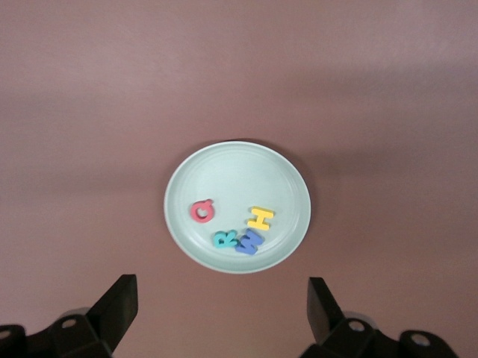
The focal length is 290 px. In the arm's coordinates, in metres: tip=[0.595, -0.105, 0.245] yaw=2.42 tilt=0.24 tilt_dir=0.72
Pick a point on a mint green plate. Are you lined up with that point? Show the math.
Mint green plate: pixel (243, 175)
Going straight down, the gripper lands at: (238, 170)
Offset right in the image ≈ 0.006 m
Offset up in the image ≈ -0.008 m
Image right, in the arm's axes = (cos(yaw), sin(yaw)) = (cos(2.42), sin(2.42)) = (-0.751, 0.661)
Image up, in the arm's axes = (-sin(yaw), cos(yaw)) = (-0.661, -0.751)
Move = offset right × image right + offset up × image up = 0.006 × (-0.751, 0.661) + (-0.008) × (-0.661, -0.751) = (0.001, 0.010) m
New position = tip + move = (0.595, -0.105) + (0.001, 0.010) = (0.596, -0.095) m
Length of the move = √(0.001² + 0.010²) = 0.010 m
Lined up (within 0.02 m)? 0.010 < 0.02, so yes
